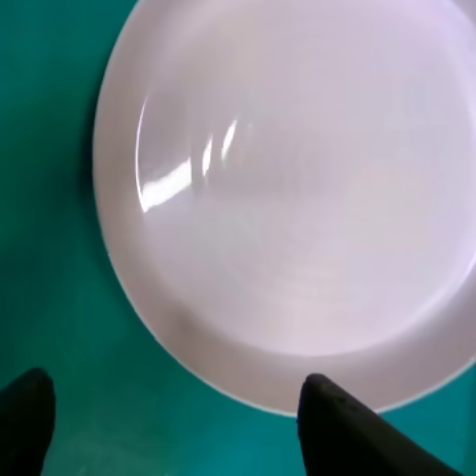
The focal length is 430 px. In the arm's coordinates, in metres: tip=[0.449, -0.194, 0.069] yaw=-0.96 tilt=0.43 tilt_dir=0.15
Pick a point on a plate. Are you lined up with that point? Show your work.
Plate: pixel (333, 136)
Where the gripper would land: (144, 326)
Gap right in the picture ≈ 0.076 m
Gap up in the picture ≈ 0.069 m
Picture right, in the arm's axes = (cos(yaw), sin(yaw)) = (cos(-0.96), sin(-0.96)) = (0.574, -0.819)
Picture up, in the arm's axes = (-sin(yaw), cos(yaw)) = (0.819, 0.574)
Move = gap right · picture right + gap up · picture up = 0.076 · (0.574, -0.819) + 0.069 · (0.819, 0.574) = (0.100, -0.023) m
Target = tip + move = (0.449, -0.194) + (0.100, -0.023) = (0.549, -0.217) m
Distance to move = √(0.100² + (-0.023)²) = 0.103 m
Lined up (within 0.02 m)? 0.103 ≥ 0.02, so no
